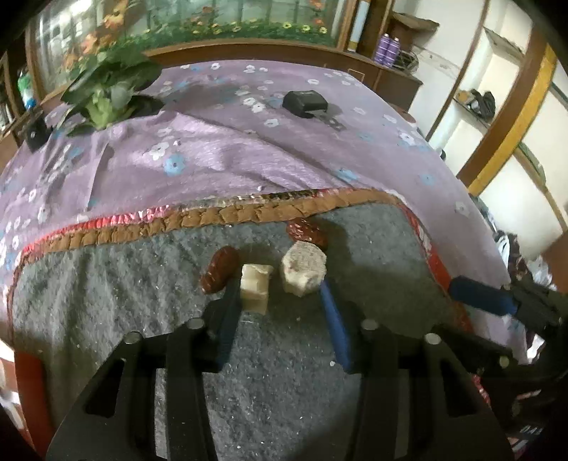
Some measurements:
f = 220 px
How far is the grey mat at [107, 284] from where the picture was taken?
10.6 cm
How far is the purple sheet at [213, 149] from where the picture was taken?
17.7 cm
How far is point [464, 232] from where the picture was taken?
18.5 cm
